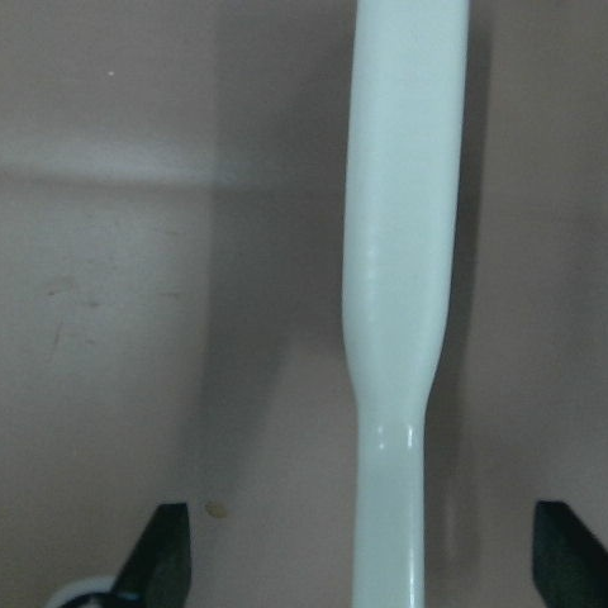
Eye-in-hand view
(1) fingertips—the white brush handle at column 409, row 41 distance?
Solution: 0.155 metres
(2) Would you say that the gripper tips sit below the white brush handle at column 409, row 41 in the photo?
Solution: yes
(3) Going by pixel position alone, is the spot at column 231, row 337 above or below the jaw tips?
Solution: above
